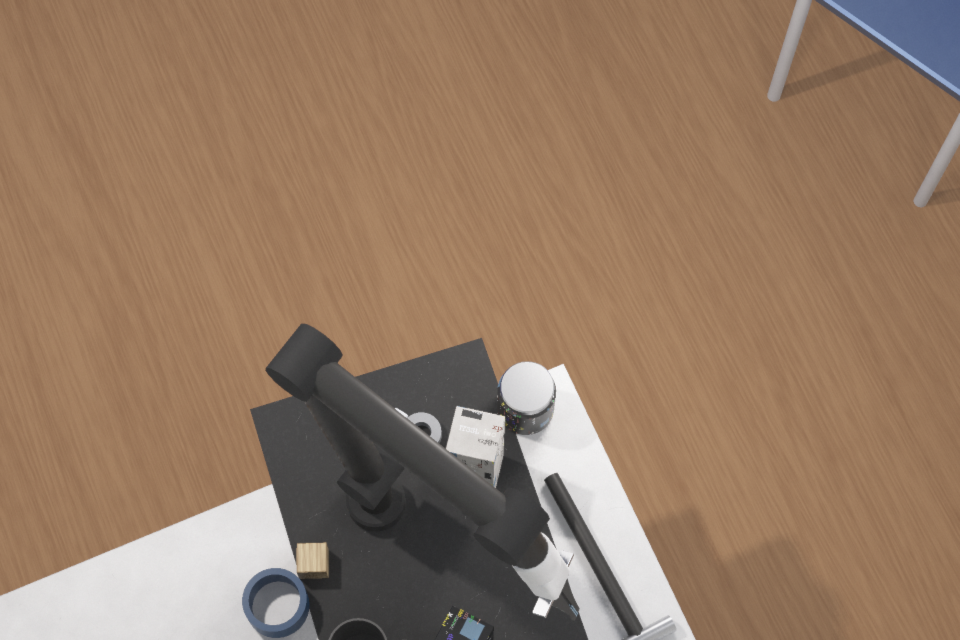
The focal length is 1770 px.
Straight-line distance, the cube located at (312, 560) to the box located at (478, 441) (meters)? Roughly is fine. Format: JSON
Answer: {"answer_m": 0.3}
Say the depth of the cube located at (312, 560). In meters, please. Roughly is fine. Format: JSON
Answer: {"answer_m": 2.7}
Which sits closer to the camera, the spot at (227, 495) or the jar located at (526, 398), in this frame? Format: JSON
Answer: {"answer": "jar located at (526, 398)"}
How far away does the box located at (478, 441) sit from the point where this was shot (meters)? Roughly is fine. Format: JSON
Answer: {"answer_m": 2.6}
